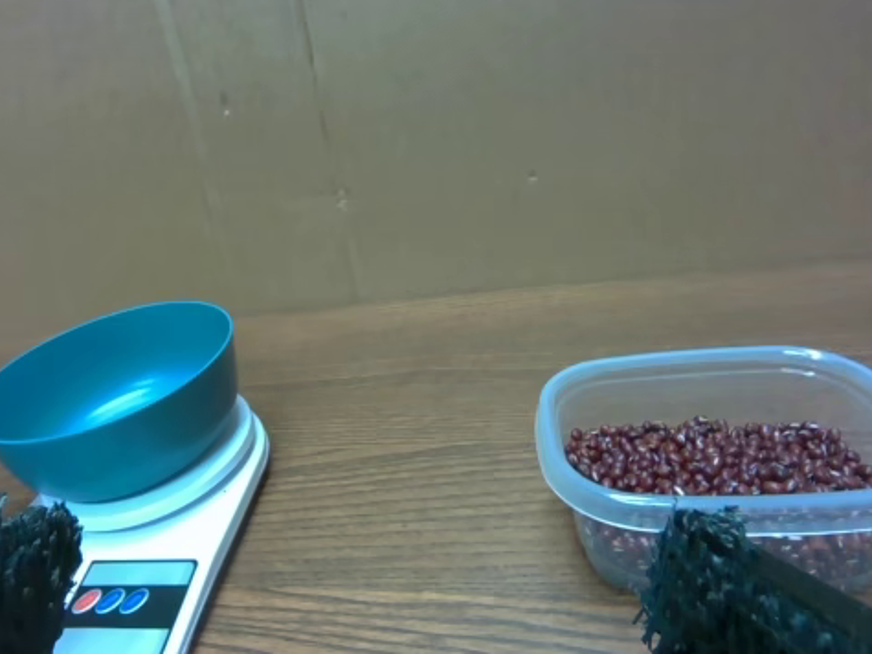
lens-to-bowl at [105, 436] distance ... 0.314m
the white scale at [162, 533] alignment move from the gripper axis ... left: 0.123m and down: 0.184m
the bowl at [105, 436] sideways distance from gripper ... left: 0.142m
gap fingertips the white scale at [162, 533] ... 0.291m
